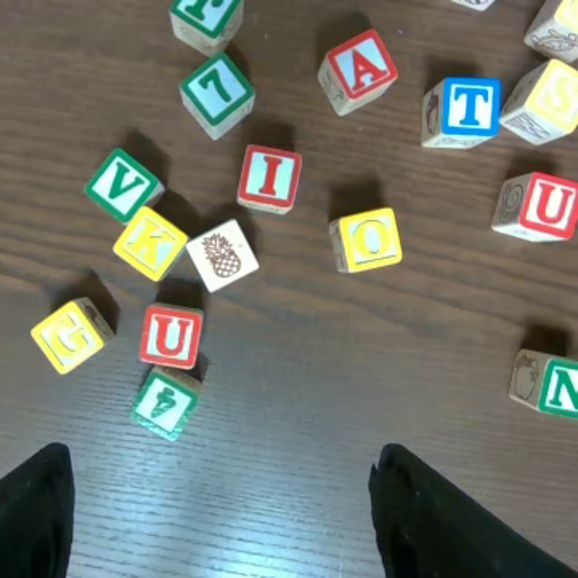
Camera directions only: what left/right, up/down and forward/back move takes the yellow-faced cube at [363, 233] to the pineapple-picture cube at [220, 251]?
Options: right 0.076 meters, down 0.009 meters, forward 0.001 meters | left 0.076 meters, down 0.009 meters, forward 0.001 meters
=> left 0.076 meters, down 0.009 meters, forward 0.001 meters
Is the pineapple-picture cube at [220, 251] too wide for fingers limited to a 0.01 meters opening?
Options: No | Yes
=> Yes
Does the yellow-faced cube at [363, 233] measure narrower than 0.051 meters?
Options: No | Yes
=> Yes
